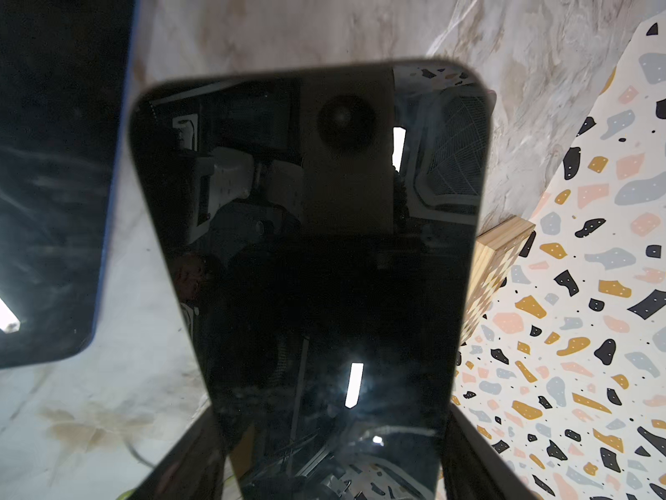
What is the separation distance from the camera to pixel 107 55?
0.257 ft

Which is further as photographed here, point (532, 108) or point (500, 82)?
point (532, 108)

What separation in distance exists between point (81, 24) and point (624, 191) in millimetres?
603

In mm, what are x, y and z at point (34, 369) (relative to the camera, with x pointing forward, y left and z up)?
(114, 122, -46)

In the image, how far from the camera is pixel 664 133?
37.1 centimetres

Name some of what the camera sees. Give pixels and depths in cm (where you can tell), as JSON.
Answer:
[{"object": "blue-edged phone", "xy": [18, 174], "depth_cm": 7.9}, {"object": "black-screened phone", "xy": [308, 241]}]

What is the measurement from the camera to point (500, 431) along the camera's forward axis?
700 millimetres

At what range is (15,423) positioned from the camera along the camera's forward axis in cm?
12.0

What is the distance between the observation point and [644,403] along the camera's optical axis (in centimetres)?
46.0

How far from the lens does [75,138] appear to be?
0.083 m

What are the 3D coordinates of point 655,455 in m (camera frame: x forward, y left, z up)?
(0.465, -0.557, -0.331)

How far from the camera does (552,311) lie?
0.534m

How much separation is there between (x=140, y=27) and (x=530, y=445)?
91.4cm

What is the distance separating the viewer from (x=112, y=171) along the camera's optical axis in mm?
92

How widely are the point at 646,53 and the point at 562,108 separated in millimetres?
174

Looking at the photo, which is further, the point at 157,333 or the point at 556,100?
the point at 556,100

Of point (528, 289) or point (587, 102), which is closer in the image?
point (587, 102)

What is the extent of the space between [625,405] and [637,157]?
398 millimetres
